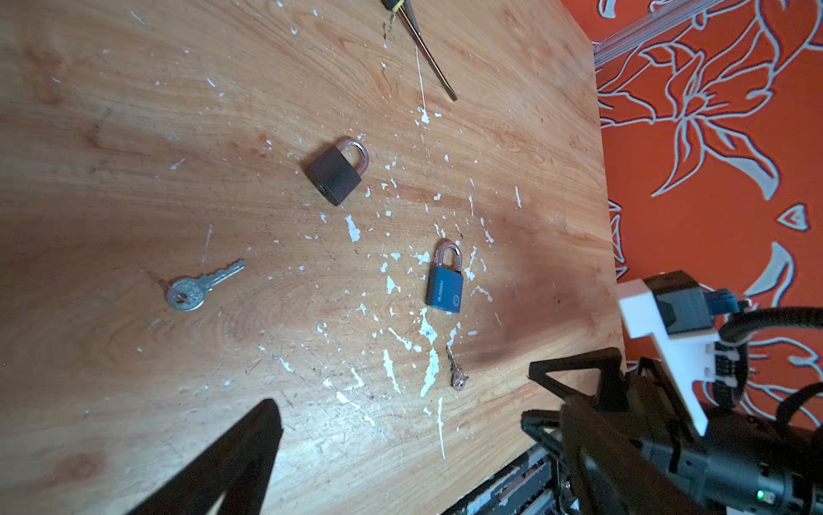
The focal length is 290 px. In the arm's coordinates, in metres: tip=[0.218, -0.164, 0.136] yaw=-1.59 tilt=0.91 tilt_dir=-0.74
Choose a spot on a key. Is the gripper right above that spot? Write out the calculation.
Key: at (187, 292)
Where the gripper would land: (290, 357)
Error right in the image ≈ -0.058 m
Error up in the image ≈ 0.040 m
Image right, in the arm's axes = (cos(yaw), sin(yaw)) = (cos(-1.59), sin(-1.59)) = (-0.019, -1.000)
Image up, in the arm's axes = (-sin(yaw), cos(yaw)) = (1.000, -0.019)
Move = error right × image right + error up × image up = -0.058 × (-0.019, -1.000) + 0.040 × (1.000, -0.019) = (0.041, 0.057) m
New position = tip + move = (0.218, -0.164) + (0.041, 0.057) = (0.259, -0.107) m
Distance to move = √(0.041² + 0.057²) = 0.070 m
Lined up (within 0.02 m)? 0.070 ≥ 0.02, so no
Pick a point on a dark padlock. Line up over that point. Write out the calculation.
Dark padlock: at (335, 177)
Where the gripper would land: (290, 357)
Error right in the image ≈ 0.020 m
Error up in the image ≈ 0.117 m
Image right, in the arm's axes = (cos(yaw), sin(yaw)) = (cos(-1.59), sin(-1.59)) = (-0.019, -1.000)
Image up, in the arm's axes = (-sin(yaw), cos(yaw)) = (1.000, -0.019)
Move = error right × image right + error up × image up = 0.020 × (-0.019, -1.000) + 0.117 × (1.000, -0.019) = (0.117, -0.022) m
New position = tip + move = (0.218, -0.164) + (0.117, -0.022) = (0.335, -0.186) m
Distance to move = √(0.117² + (-0.022)²) = 0.119 m
Lined up before moving (within 0.02 m)? 0.119 ≥ 0.02, so no
